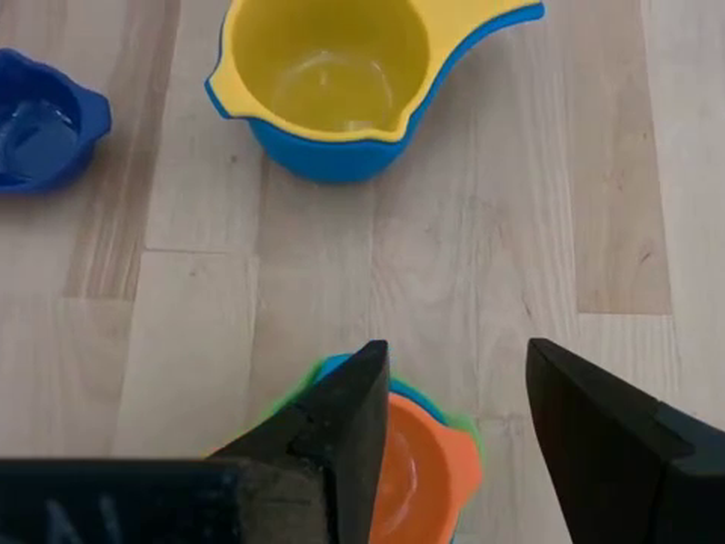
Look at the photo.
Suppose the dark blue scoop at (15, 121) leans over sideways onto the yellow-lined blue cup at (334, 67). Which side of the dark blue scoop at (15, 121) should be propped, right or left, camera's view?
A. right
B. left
A
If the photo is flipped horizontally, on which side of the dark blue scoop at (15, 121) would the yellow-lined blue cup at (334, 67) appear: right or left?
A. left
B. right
A
